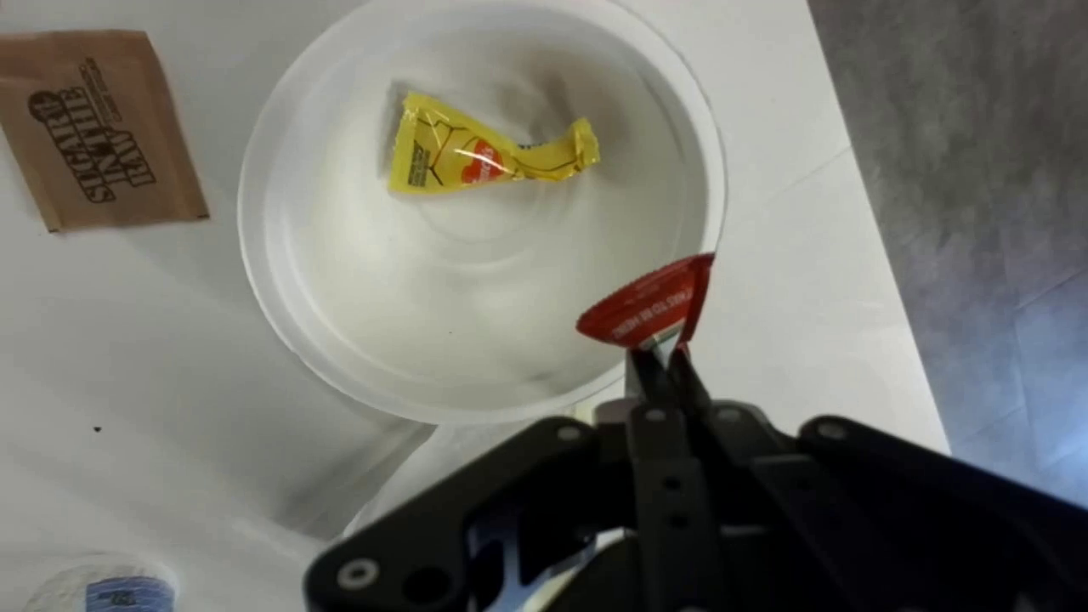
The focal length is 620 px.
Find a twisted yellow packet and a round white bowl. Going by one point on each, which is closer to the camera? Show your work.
Twisted yellow packet: pixel (486, 159), depth ≈ 21.9 cm
Round white bowl: pixel (463, 276), depth ≈ 26.1 cm
Comparison: 21.9 < 26.1
Answer: twisted yellow packet
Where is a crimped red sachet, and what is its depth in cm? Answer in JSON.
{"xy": [640, 312], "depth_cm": 15.8}
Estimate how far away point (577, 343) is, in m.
0.257
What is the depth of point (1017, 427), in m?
1.934
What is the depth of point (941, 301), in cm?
157.1
